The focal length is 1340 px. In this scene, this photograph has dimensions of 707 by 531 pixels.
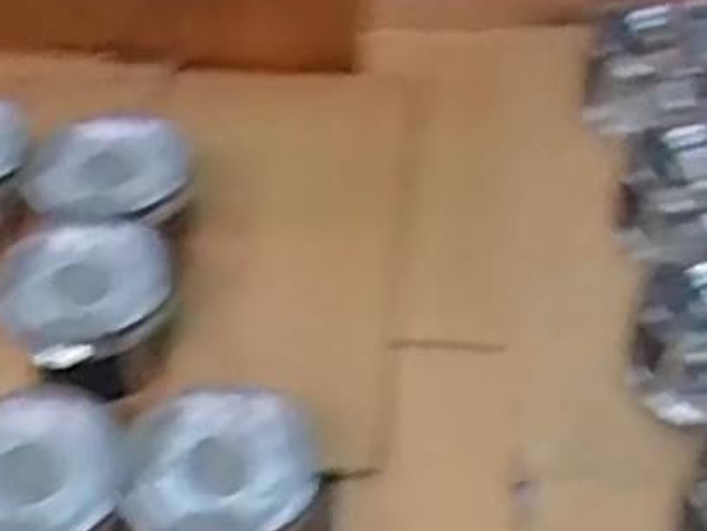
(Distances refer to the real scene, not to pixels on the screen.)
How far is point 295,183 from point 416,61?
115 millimetres

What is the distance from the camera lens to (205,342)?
31.57 inches

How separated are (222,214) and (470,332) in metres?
0.21

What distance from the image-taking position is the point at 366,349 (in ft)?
2.52

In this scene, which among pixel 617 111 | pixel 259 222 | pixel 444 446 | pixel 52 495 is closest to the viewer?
pixel 52 495

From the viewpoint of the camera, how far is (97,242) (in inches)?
29.25

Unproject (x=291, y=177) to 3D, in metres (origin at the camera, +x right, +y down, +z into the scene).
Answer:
(-0.041, -0.058, 0.893)

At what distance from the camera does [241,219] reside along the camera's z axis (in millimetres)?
883

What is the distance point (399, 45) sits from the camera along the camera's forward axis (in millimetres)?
903

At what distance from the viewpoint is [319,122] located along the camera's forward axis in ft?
3.00

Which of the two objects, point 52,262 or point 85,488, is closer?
point 85,488

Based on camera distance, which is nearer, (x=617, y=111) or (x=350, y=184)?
(x=617, y=111)

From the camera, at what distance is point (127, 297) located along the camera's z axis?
0.72m

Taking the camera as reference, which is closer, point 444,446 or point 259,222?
point 444,446

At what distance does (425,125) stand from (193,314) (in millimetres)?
208

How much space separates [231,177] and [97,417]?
279mm

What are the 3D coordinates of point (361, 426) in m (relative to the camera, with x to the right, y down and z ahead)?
(0.004, 0.088, 0.731)

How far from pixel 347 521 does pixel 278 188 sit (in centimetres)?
28.0

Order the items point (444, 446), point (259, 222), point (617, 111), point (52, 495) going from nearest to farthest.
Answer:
point (52, 495) < point (444, 446) < point (617, 111) < point (259, 222)

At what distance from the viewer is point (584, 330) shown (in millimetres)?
729

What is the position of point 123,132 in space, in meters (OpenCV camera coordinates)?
(-0.138, -0.080, 0.801)

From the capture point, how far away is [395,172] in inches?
34.90

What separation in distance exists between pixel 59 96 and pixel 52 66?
0.02 meters
